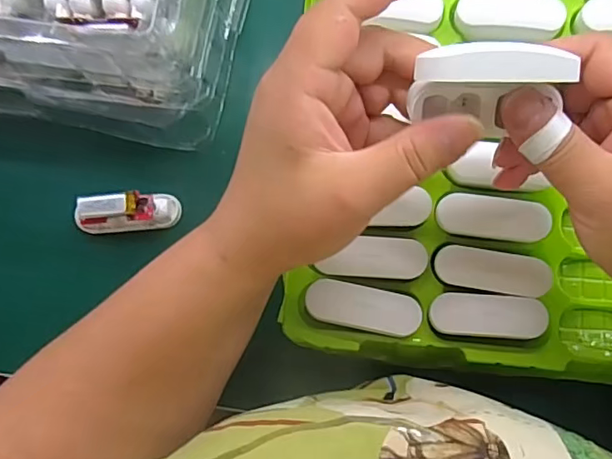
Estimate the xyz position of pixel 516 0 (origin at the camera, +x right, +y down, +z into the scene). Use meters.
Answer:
(0.129, -0.139, 0.313)

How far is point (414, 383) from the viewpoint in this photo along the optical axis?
0.296 meters

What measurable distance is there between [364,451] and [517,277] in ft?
0.452

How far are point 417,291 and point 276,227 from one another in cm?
12.2

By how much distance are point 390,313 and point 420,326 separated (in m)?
0.021

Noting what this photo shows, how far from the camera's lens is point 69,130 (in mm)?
379

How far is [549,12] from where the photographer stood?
310 mm

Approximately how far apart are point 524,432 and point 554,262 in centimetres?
11.4

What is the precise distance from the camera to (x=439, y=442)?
0.734 feet

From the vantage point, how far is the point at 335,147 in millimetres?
223

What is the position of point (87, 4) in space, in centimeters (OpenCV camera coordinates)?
(-11.3, -12.0, 30.7)

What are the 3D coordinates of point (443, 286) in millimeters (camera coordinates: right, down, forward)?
(82, 33, 312)

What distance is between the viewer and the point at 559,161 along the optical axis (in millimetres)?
211

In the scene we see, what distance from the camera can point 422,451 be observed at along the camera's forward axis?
0.224 metres

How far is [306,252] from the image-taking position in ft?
0.764

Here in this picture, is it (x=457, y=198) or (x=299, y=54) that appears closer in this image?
(x=299, y=54)

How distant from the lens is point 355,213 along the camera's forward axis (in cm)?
21.7

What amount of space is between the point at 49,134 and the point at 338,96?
0.235 meters

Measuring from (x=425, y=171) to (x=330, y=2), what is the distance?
7.7cm
